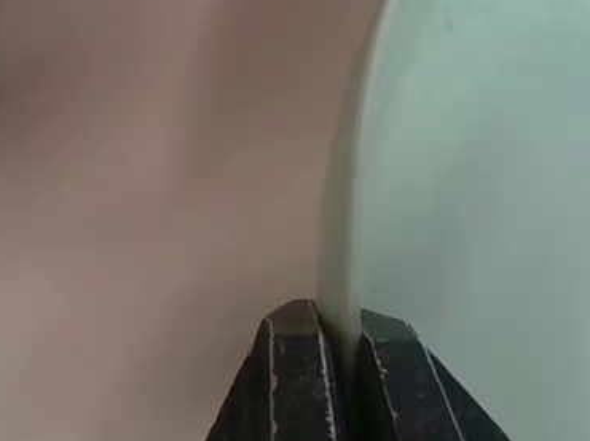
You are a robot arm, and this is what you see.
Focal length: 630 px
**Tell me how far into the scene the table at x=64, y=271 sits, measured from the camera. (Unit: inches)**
I'd say 4.7 inches.

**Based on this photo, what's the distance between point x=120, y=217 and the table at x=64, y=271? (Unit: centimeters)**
About 1.5 centimeters.

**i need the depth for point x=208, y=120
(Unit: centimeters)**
That's 13.5 centimeters.

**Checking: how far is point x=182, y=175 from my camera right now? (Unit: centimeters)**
13.0 centimeters from the camera.

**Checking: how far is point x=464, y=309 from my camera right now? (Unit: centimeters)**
Looks like 11.7 centimeters.

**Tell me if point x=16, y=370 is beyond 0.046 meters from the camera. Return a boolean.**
true

